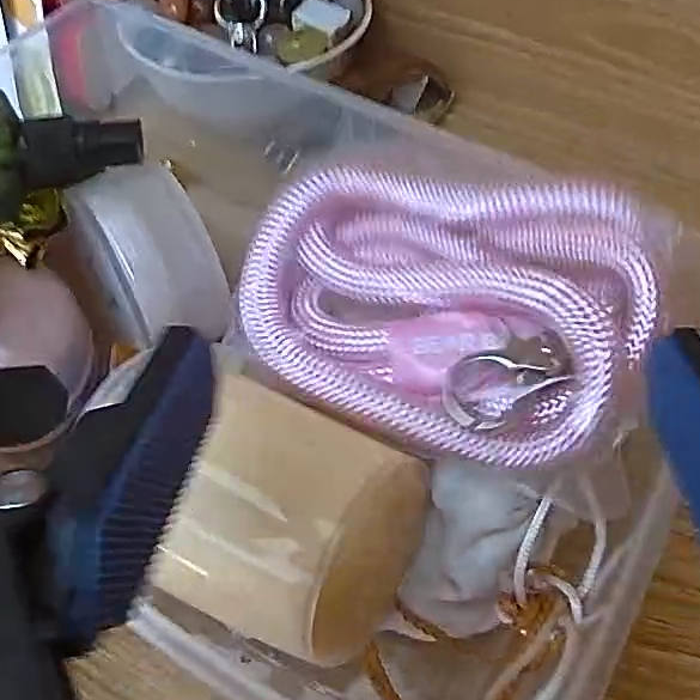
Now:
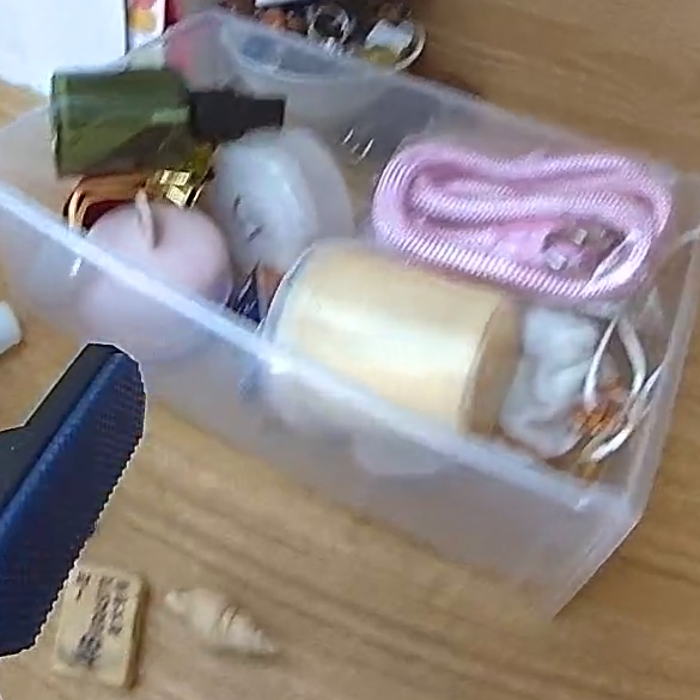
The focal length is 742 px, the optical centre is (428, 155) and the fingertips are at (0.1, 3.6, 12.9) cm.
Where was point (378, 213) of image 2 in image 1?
[243, 295]
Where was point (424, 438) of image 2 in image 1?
[235, 687]
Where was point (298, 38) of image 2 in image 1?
[190, 28]
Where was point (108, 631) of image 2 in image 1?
out of view
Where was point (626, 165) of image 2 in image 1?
[610, 209]
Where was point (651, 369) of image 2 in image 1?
[615, 540]
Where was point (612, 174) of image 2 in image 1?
[583, 229]
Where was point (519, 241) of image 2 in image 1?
[427, 352]
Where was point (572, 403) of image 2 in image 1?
[496, 585]
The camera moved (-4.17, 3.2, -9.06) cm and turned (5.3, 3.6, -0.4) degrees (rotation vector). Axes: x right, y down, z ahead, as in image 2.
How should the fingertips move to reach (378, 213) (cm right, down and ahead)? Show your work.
In image 1: (243, 295)
Lens distortion: small
With the camera's turn undone = (243, 295) rotated by (-5.3, -3.6, 0.4) degrees = (187, 369)
Disparity in x = 187 − 378 = -191 px
Pixels from centre = 187 − 428 = -241 px
Depth = (focal length × move right − pixels from centre × move ahead) / disparity = (742 × (-4.17) − (-241) × (-9.06)) / (-191) = (-3094.14 − 2183.46) / (-191) = -5277.6 / (-191) = 27.6 cm
Right of the camera = (x − centre x) × depth / focal length = (378 − 428) × 27.6 / 742 = -1.9 cm
Down from the camera = (y − centre y) × depth / focal length = (213 − 155) × 27.6 / 742 = 2.2 cm
Offset = (right, down, depth) − fingertips = (-1.9, 2.2, 27.6) − (0.1, 3.6, 12.9) = (-2.0, -1.4, 14.7) cm
If I closed now, would that point be between the fingertips? no
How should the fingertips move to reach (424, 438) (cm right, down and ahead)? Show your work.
In image 1: (235, 687)
Lens distortion: too large to triangulate
Depth ≈ 18.3 cm
Right of the camera ≈ -0.1 cm
Down from the camera ≈ 7.4 cm
Offset = (right, down, depth) − fingertips = (-0.1, 7.4, 18.3) − (0.1, 3.6, 12.9) = (-0.2, 3.8, 5.4) cm
If I closed now, would that point be between the fingertips? no
